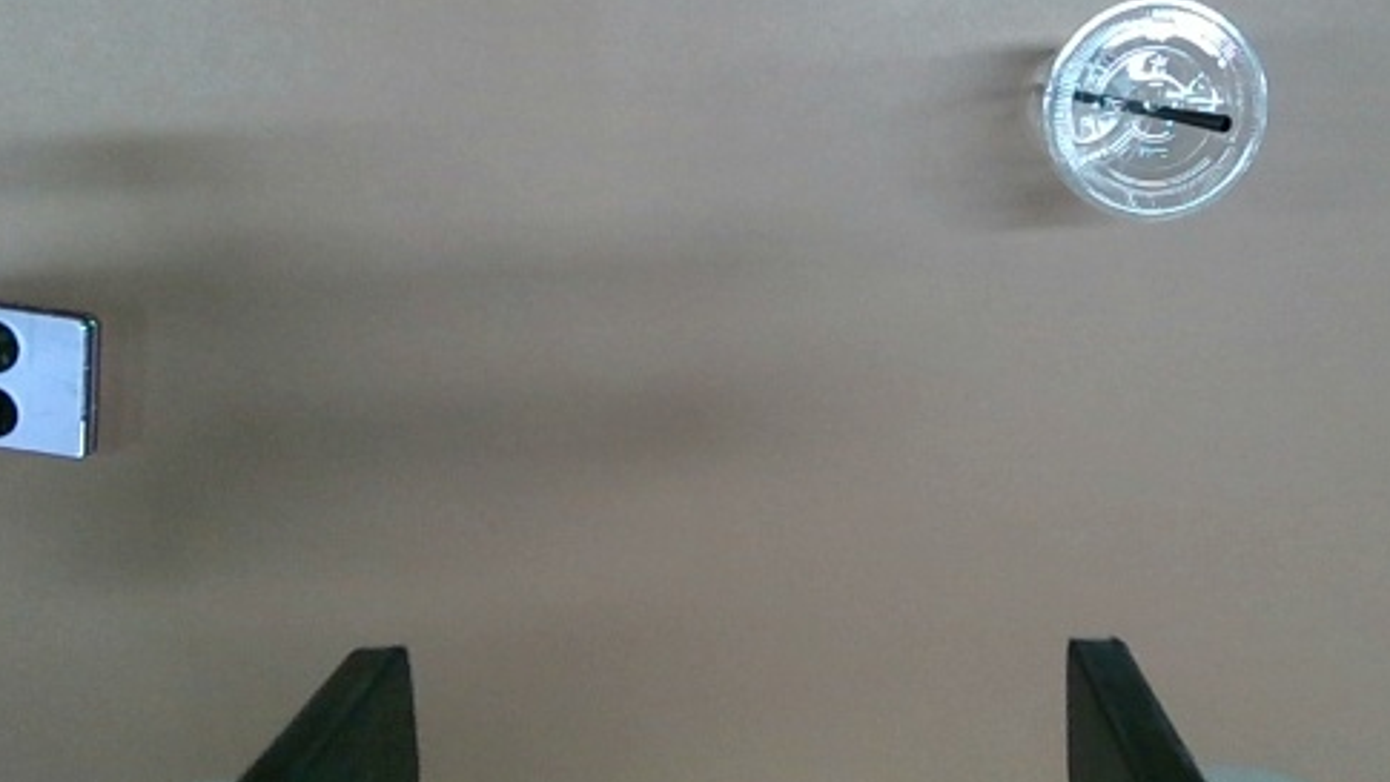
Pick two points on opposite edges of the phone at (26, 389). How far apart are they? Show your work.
True span ≈ 9.0 cm
Opposite edges: (24, 452), (30, 306)
Apparent span = √((30 − 24)² + (452 − 306)²) = 146 px
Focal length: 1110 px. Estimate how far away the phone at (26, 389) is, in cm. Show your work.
Depth = focal length × true span ÷ apparent span = 1110 × 9.0 ÷ 146 = 68.4 cm
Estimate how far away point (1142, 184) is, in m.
0.503
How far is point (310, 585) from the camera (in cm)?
68.6
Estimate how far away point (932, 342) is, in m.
0.651
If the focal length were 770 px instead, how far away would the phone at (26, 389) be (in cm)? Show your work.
Depth = focal length × true span ÷ apparent span = 770 × 9.0 ÷ 146 = 47.5 cm
